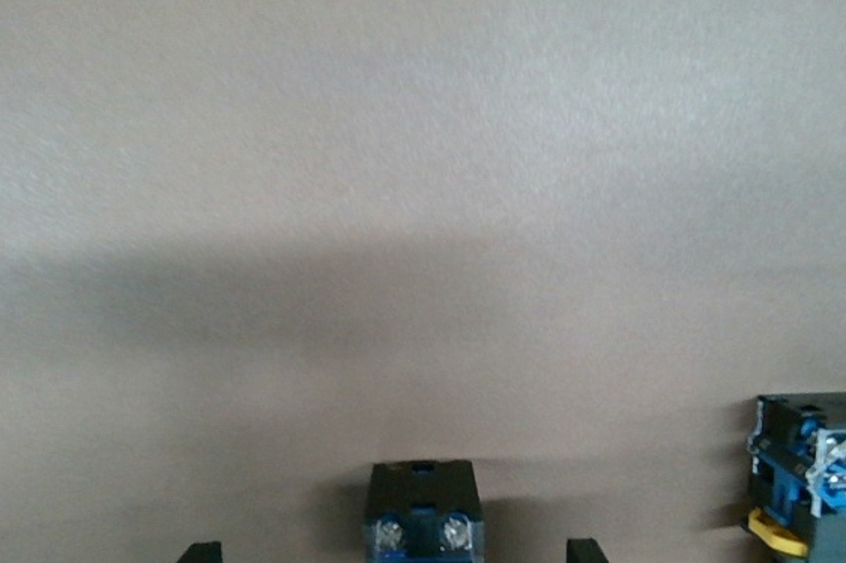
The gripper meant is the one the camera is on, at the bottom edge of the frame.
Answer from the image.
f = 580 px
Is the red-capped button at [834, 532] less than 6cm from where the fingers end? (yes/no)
No.
